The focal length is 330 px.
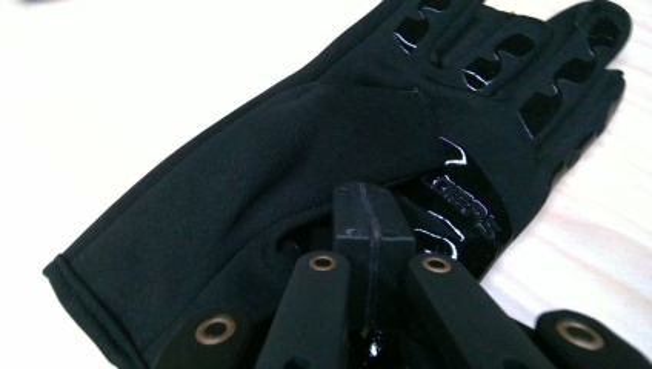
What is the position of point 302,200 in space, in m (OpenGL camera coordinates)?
(-0.007, -0.005, -0.109)

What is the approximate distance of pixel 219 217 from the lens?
0.100 meters

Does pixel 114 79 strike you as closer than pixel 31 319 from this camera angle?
No

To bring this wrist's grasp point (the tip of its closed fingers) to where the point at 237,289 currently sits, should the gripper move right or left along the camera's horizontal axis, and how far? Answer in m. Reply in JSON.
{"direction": "left", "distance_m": 0.033}

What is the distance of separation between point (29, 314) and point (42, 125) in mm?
74

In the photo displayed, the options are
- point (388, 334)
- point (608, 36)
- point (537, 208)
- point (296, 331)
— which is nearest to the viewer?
point (296, 331)

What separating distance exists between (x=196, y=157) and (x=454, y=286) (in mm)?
90

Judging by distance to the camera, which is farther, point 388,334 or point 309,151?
point 309,151

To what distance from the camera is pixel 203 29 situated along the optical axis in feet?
0.506

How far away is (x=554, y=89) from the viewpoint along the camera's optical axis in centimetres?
12.6

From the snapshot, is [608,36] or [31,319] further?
[608,36]

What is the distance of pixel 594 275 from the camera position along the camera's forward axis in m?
0.117

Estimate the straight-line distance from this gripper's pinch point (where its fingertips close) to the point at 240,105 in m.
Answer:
0.060

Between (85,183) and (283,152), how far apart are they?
0.261 feet

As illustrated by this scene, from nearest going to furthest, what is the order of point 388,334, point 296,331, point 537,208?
point 296,331 → point 388,334 → point 537,208

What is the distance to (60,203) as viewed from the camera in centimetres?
12.3

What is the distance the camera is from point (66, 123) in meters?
0.136

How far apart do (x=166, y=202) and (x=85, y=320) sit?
3.8cm

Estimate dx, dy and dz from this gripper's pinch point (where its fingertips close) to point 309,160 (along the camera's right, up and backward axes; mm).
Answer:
(-14, 17, -4)

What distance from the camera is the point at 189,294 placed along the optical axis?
0.093 meters

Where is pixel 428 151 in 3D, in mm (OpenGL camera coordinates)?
(36, 12, -117)

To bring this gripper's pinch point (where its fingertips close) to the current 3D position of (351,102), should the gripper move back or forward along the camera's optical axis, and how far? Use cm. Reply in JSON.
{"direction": "forward", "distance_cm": 1.9}

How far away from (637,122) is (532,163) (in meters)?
0.069

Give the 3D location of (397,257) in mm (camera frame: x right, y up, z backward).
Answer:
(17, -17, -77)

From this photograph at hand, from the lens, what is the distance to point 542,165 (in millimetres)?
110

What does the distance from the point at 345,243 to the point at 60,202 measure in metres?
0.113

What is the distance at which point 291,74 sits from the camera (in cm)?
14.0
